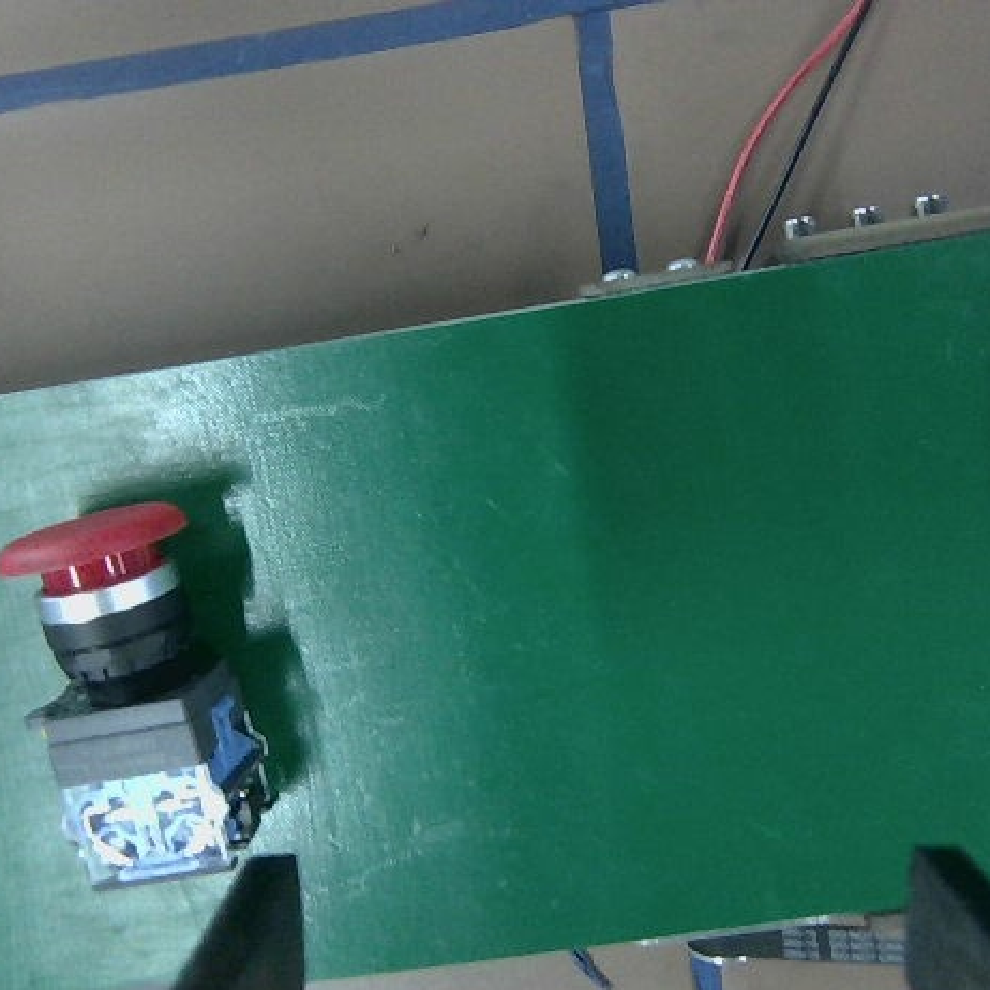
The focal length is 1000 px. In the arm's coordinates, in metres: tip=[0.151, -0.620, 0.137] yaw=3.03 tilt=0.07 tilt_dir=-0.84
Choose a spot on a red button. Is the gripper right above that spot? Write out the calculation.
Red button: pixel (95, 551)
Where the gripper would land: (593, 737)
Error right in the image: about -0.106 m
Error up in the image: about 0.047 m
Image right, in the arm's axes = (cos(yaw), sin(yaw)) = (cos(3.03), sin(3.03)) = (-0.994, 0.111)
Image up, in the arm's axes = (-sin(yaw), cos(yaw)) = (-0.111, -0.994)
Move = error right * image right + error up * image up = -0.106 * (-0.994, 0.111) + 0.047 * (-0.111, -0.994) = (0.100, -0.058) m
Goal = tip + move = (0.151, -0.620) + (0.100, -0.058) = (0.251, -0.678) m
Distance to move = sqrt(0.100^2 + (-0.058)^2) = 0.116 m
Lined up (within 0.02 m)? 0.116 >= 0.02, so no
